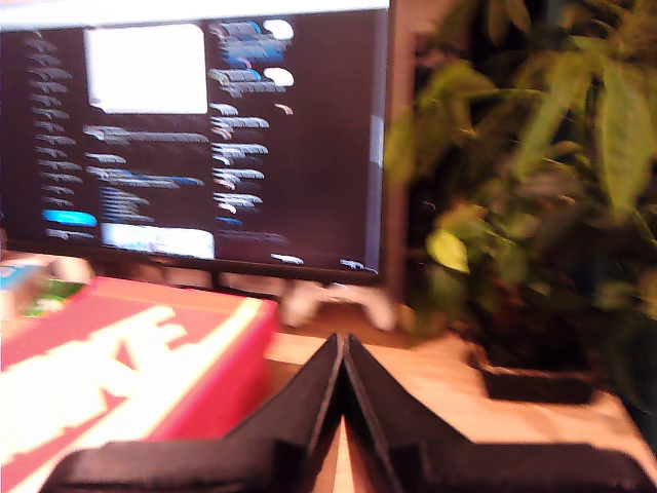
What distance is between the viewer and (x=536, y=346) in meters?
0.56

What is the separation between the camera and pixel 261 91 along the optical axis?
509 millimetres

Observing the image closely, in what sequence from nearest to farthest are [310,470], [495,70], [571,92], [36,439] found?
1. [310,470]
2. [571,92]
3. [36,439]
4. [495,70]

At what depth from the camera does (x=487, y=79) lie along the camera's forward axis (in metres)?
0.48

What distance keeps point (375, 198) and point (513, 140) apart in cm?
17.0

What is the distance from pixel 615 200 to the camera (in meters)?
0.24

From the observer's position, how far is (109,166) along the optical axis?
58.8 cm

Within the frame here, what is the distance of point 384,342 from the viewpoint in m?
0.62

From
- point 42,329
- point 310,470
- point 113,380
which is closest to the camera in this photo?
point 310,470

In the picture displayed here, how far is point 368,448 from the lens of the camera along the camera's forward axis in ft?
0.29

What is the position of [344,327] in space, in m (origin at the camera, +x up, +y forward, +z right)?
(-0.114, 0.659, 0.014)

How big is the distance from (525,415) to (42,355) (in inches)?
18.35

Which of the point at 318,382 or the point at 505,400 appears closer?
the point at 318,382

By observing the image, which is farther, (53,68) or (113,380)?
(53,68)

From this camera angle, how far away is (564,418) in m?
0.48

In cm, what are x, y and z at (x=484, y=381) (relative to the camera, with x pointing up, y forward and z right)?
(-14.7, 50.7, 16.2)

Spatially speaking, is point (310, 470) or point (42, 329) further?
point (42, 329)

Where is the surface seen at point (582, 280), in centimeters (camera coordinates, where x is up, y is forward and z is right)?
(-3.4, 45.4, 24.0)

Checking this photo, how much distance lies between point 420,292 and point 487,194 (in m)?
0.16

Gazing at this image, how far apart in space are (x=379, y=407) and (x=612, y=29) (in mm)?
509

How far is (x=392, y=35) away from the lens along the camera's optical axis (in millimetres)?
462

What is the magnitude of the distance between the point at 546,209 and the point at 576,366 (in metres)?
0.21

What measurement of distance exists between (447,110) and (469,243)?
14.2 centimetres
